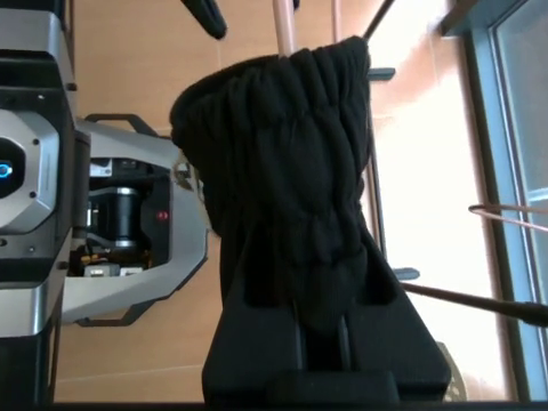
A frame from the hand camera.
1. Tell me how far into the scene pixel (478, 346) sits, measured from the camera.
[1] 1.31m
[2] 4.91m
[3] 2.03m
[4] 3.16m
[1] 1.31m
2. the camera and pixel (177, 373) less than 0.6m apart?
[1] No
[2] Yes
[1] No
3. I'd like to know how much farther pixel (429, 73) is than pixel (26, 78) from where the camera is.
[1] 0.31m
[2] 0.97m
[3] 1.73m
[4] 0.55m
[2] 0.97m
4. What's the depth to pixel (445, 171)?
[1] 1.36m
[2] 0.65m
[1] 1.36m
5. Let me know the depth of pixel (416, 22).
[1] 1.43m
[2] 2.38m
[1] 1.43m
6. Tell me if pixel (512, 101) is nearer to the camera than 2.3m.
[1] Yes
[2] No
[1] Yes
